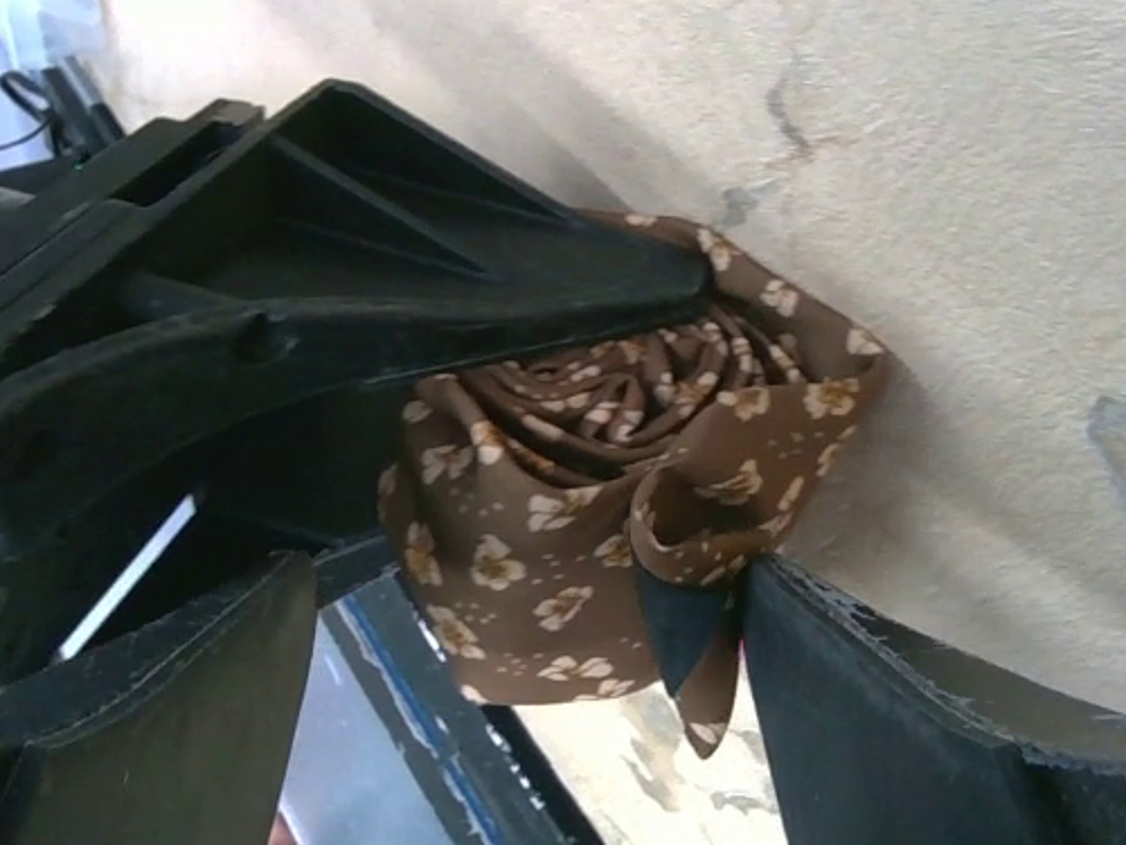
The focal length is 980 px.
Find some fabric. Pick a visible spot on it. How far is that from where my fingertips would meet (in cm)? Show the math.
Where the fingertips would meet: pixel (519, 558), depth ≈ 14.6 cm
Fabric: pixel (606, 467), depth ≈ 15.0 cm
Ahead = object depth − fingertip depth = 15.0 − 14.6 = 0.4 cm
Right of the fingertips ≈ 1.3 cm
Down from the fingertips ≈ -1.3 cm
Distance = √(ahead² + right² + down²) = √(0.4² + 1.3² + (-1.3)²) = 1.9 cm
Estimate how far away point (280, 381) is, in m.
0.143
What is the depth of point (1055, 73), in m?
0.119
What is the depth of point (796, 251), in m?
0.164
